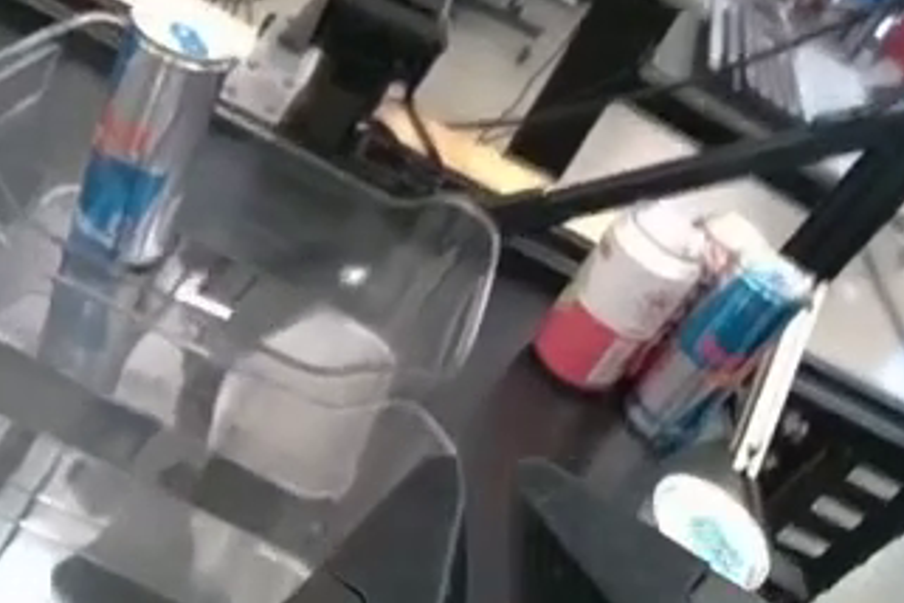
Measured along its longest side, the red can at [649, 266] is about thirteen centimetres.
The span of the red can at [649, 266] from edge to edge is six centimetres.
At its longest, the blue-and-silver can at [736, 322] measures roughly fourteen centimetres.
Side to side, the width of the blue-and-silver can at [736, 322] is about five centimetres.
